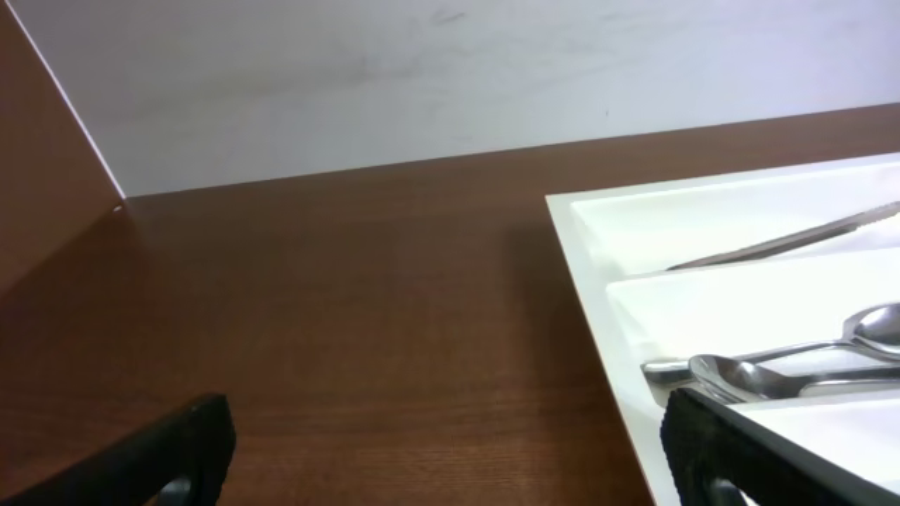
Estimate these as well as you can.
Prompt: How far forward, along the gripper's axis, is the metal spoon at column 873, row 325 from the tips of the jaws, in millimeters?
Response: 166 mm

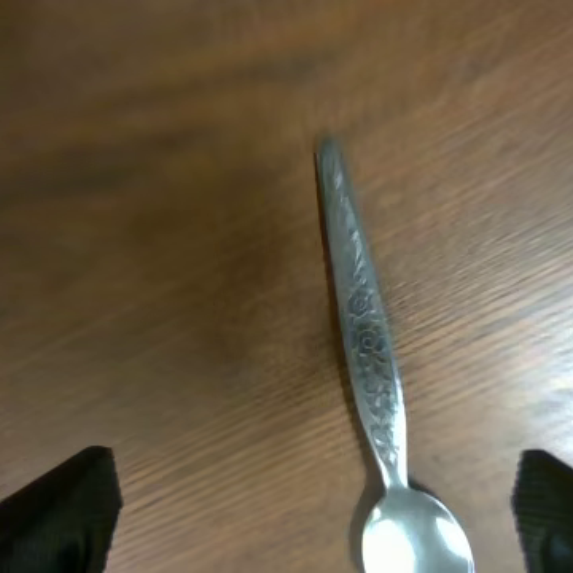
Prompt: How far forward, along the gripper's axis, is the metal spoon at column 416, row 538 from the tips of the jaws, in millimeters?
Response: 25 mm

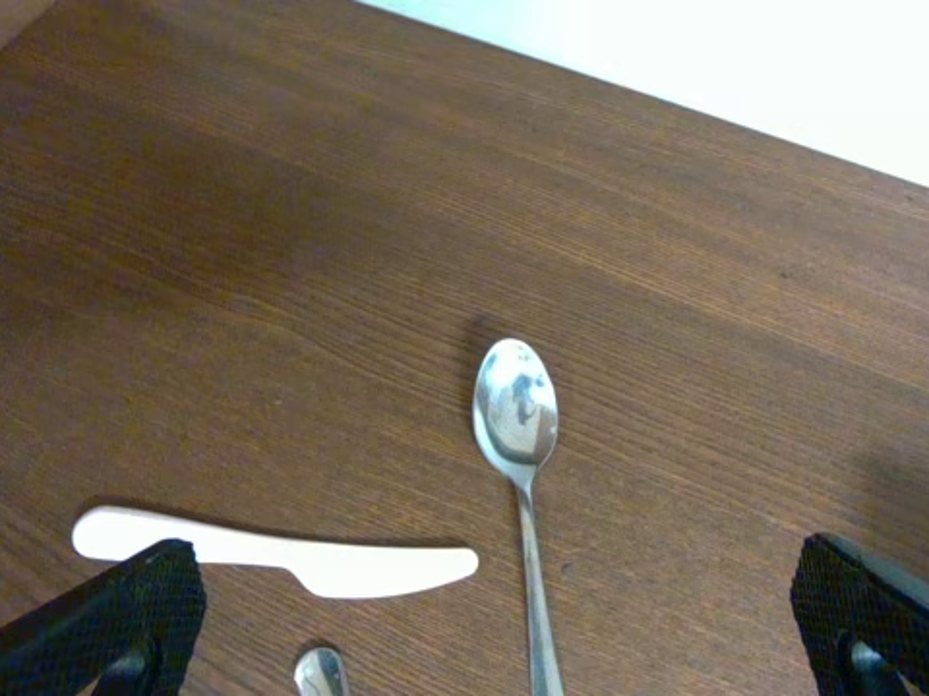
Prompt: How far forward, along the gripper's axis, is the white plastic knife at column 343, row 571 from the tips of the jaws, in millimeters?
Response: 132 mm

